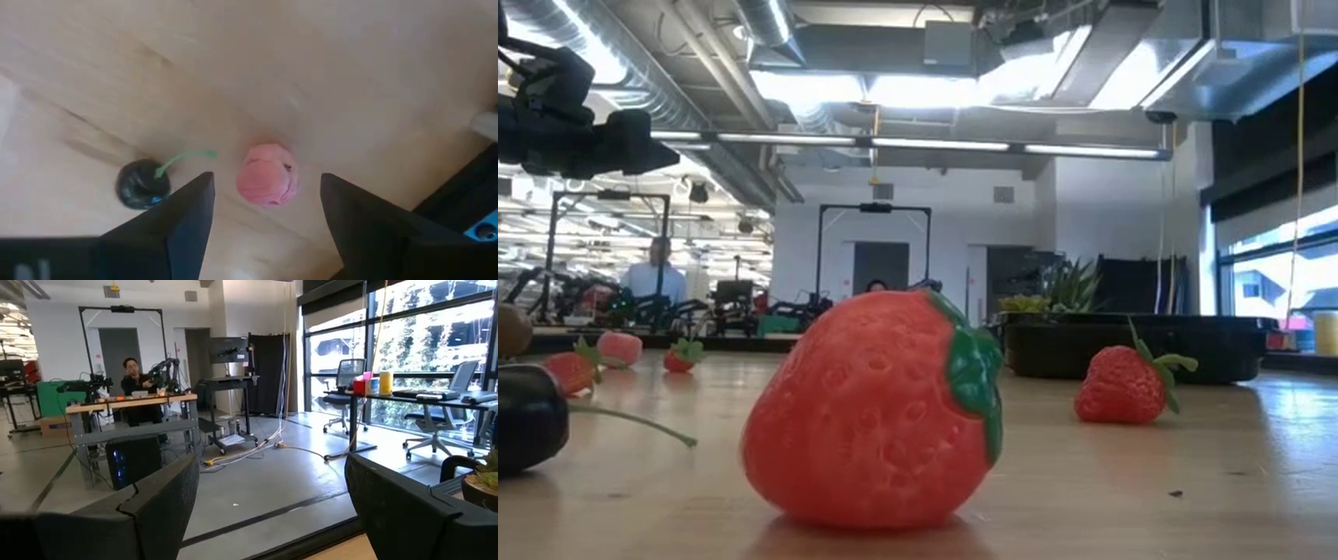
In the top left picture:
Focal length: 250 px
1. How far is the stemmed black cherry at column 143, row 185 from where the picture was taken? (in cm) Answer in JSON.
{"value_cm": 11.9}
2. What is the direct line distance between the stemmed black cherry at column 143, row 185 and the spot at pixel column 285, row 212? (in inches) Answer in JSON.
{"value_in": 3.1}
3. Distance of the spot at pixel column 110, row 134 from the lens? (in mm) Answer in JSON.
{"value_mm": 124}
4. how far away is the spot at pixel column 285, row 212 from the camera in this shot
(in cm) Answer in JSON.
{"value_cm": 14.5}
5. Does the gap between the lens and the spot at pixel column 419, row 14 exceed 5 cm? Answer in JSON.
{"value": true}
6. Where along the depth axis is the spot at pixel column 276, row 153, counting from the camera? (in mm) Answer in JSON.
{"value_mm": 120}
